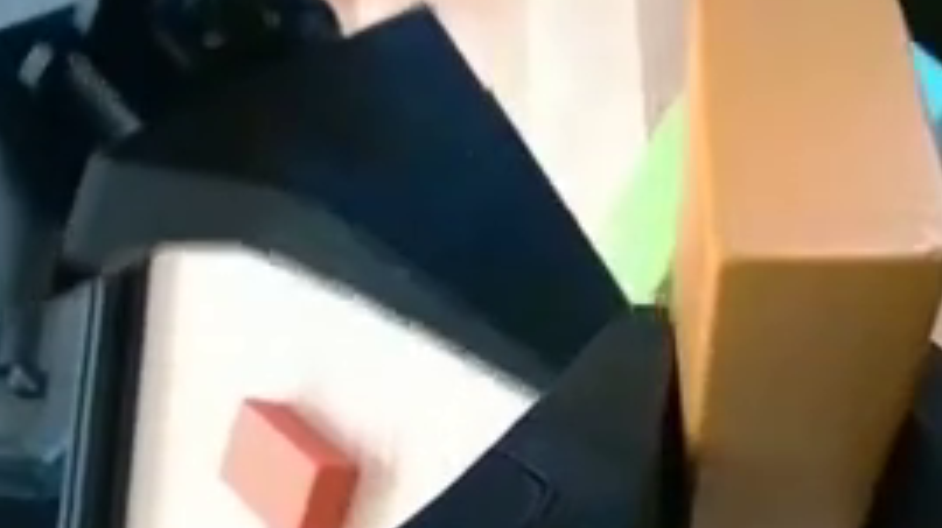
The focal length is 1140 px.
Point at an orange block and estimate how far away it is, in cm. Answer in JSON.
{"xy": [288, 470], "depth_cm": 36.1}
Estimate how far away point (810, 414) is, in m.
0.071
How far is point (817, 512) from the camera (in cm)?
8.1
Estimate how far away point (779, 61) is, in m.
0.071
